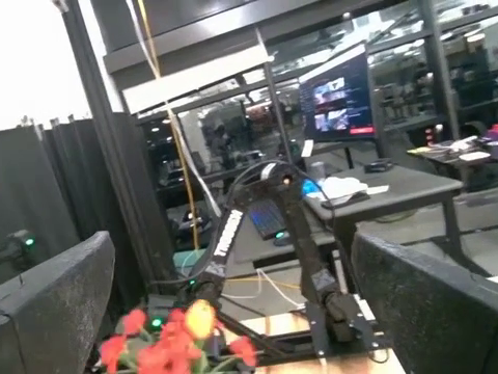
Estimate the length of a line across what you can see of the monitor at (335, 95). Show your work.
True size ~ 30.9 cm
Opposite edges: (332, 58), (340, 141)
Size in the image = sqrt((340 - 332)**2 + (141 - 58)**2) = 83 px
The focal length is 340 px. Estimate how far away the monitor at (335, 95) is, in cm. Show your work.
Depth = focal length * true size / size in the image = 340 * 30.9 / 83 = 126.6 cm
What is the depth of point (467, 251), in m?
2.46
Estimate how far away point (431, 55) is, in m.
3.23
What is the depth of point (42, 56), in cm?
265.3
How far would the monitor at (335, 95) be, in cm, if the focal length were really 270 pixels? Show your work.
Depth = focal length * true size / size in the image = 270 * 30.9 / 83 = 100.5 cm
